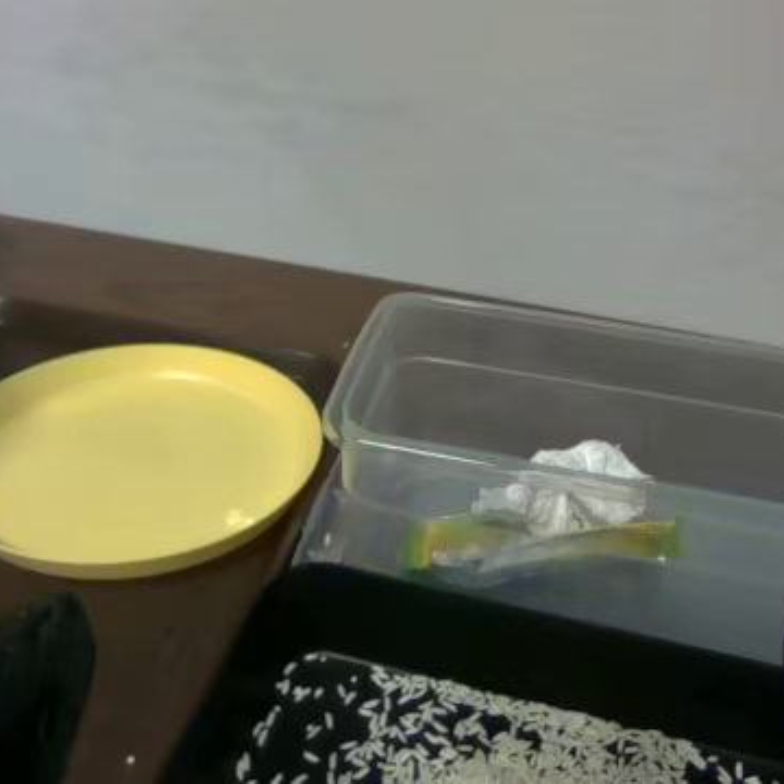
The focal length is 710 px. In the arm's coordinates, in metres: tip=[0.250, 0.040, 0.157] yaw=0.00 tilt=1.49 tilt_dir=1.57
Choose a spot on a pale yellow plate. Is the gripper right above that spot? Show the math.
Pale yellow plate: at (123, 460)
Spot straight below the gripper: below the image
Offset right in the image ≈ -0.148 m
Offset up in the image ≈ 0.236 m
Image right, in the arm's axes = (cos(yaw), sin(yaw)) = (cos(0.00), sin(0.00)) = (1.000, 0.000)
Image up, in the arm's axes = (-sin(yaw), cos(yaw)) = (0.000, 1.000)
Move = offset right × image right + offset up × image up = -0.148 × (1.000, 0.000) + 0.236 × (0.000, 1.000) = (-0.148, 0.236) m
New position = tip + move = (0.250, 0.040) + (-0.148, 0.236) = (0.102, 0.276) m
Distance to move = √((-0.148)² + 0.236²) = 0.279 m
Lined up (within 0.02 m)? 0.279 ≥ 0.02, so no
